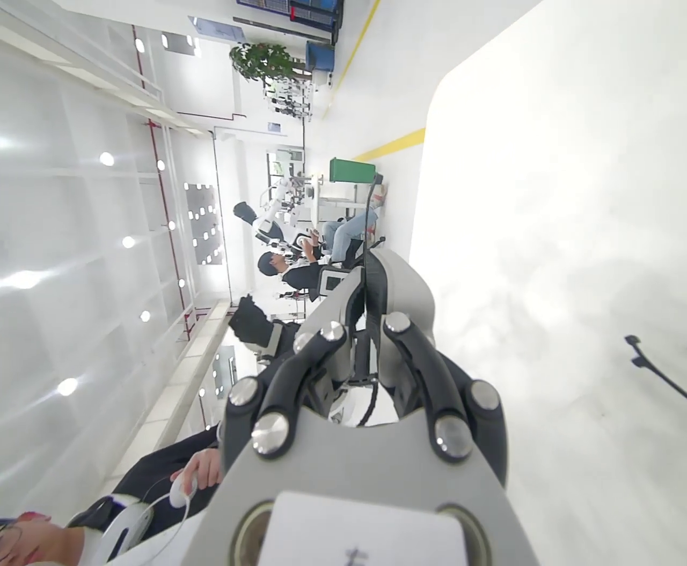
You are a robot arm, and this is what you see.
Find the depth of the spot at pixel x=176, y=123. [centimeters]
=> The depth is 534.0 cm.
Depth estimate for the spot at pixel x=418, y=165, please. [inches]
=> 68.1 in, roughly.
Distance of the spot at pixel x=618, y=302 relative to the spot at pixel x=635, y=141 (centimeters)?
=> Just about 11.0 cm.
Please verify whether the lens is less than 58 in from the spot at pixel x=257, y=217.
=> No.
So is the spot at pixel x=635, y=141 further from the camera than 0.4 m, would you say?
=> No.
